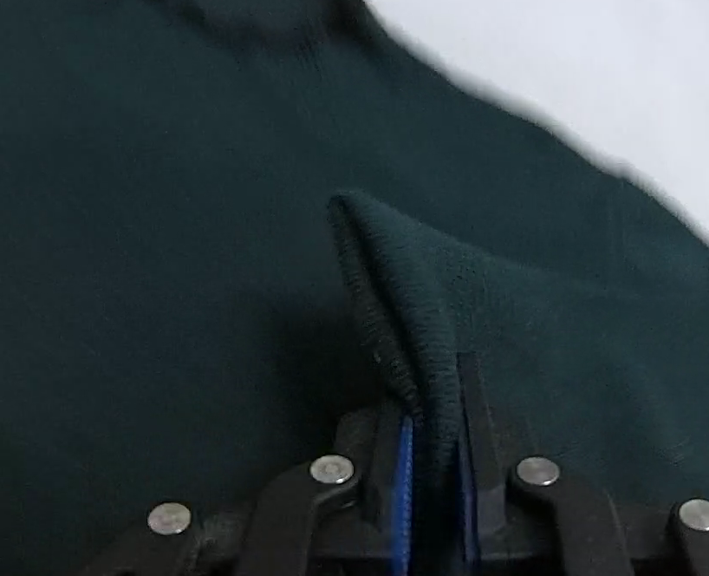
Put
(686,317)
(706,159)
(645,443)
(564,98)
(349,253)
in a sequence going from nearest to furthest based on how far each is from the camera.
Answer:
(349,253) < (645,443) < (686,317) < (564,98) < (706,159)

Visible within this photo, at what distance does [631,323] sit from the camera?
22.6 cm

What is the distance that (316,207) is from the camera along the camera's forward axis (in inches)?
6.94

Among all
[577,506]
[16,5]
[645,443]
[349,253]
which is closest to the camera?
[577,506]

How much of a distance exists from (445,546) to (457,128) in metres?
0.172

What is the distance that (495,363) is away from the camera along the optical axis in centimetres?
18.4

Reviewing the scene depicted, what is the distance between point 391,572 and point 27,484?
0.098m

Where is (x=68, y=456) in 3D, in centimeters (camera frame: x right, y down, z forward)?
(-7.4, 4.5, 11.9)

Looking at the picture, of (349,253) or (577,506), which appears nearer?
(577,506)

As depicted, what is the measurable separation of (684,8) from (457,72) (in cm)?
46.4

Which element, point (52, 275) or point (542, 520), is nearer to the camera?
point (542, 520)

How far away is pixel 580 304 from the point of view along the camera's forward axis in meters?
0.216

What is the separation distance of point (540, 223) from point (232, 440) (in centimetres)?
15.9

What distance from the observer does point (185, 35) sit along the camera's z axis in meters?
0.178

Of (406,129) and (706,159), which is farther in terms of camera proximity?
(706,159)

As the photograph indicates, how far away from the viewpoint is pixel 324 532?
0.076 m

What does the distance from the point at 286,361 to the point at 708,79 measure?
1.687 ft

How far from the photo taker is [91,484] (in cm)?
12.0

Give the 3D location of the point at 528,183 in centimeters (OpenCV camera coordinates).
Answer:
(7.8, -4.7, 23.0)

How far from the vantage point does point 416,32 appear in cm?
25.4

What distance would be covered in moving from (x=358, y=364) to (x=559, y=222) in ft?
0.414

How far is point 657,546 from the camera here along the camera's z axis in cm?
6.3

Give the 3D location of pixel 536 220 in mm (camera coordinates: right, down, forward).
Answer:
(80, -29, 225)
